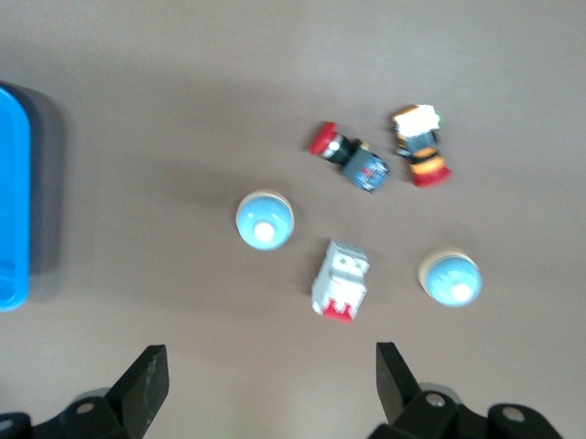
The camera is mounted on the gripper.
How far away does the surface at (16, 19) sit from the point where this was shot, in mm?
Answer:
About 334 millimetres from the camera.
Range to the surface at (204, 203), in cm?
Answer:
Depth: 39.8 centimetres.
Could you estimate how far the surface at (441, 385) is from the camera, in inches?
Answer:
Around 19.3 inches.
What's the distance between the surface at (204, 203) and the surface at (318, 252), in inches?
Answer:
Close to 5.6 inches.
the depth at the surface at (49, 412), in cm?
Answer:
About 52.3 centimetres.
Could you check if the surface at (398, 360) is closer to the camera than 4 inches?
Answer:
no
